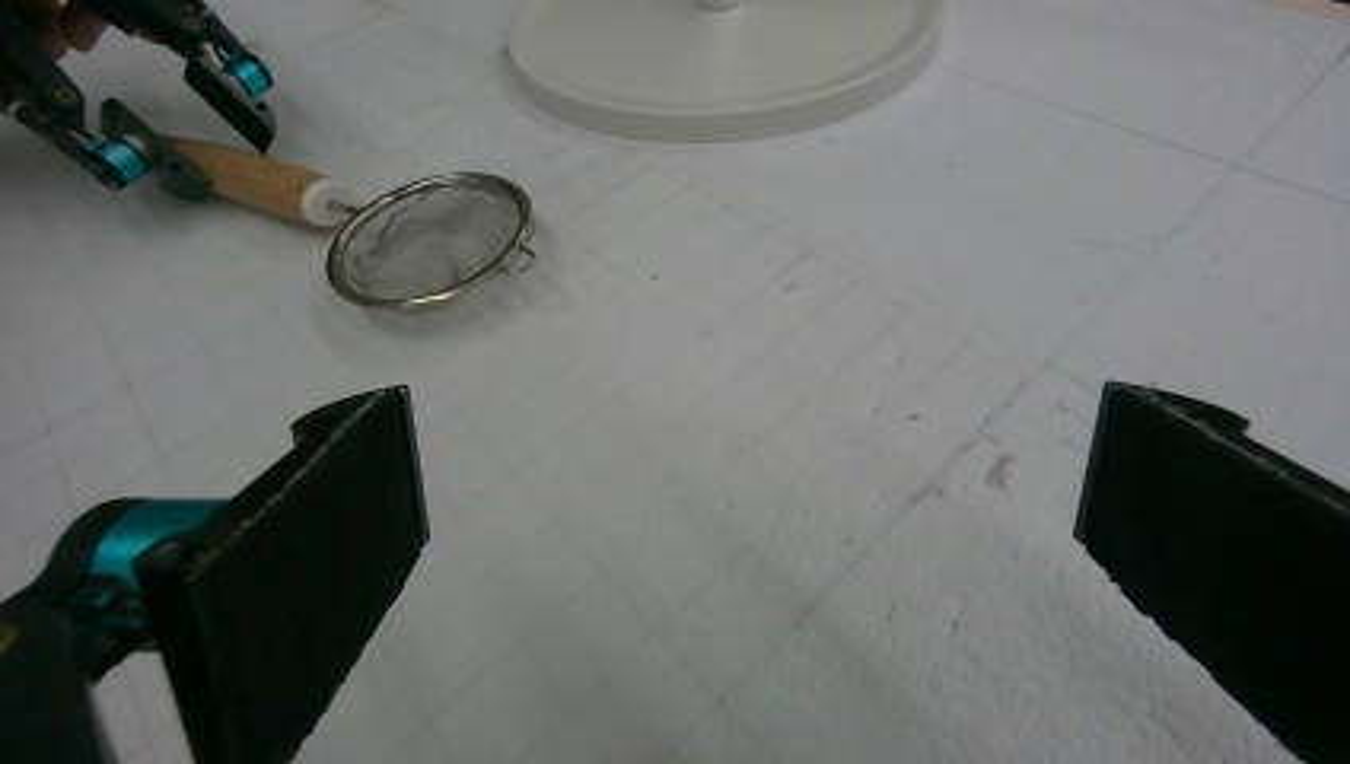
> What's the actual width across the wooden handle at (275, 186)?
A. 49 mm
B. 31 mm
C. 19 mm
C.
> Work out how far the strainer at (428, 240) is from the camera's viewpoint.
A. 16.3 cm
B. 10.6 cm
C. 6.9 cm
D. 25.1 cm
D.
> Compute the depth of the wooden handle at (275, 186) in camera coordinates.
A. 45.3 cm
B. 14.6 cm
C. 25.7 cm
C.
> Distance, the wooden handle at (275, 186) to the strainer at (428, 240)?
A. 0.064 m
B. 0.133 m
A.
